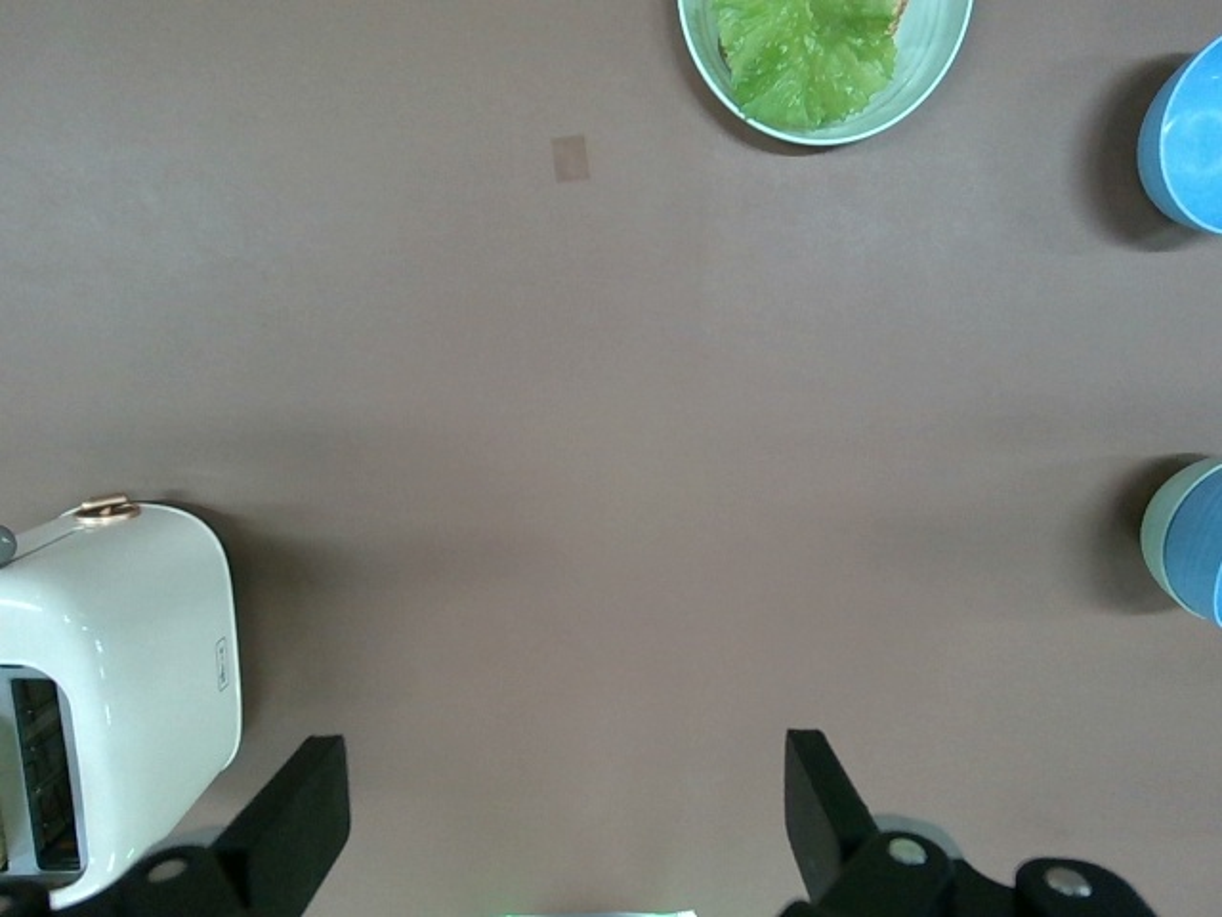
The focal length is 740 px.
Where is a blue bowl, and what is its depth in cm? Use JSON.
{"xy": [1180, 128], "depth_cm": 52.3}
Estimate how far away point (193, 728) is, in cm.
52.4
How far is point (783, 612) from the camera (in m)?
0.604
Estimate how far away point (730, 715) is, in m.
0.623
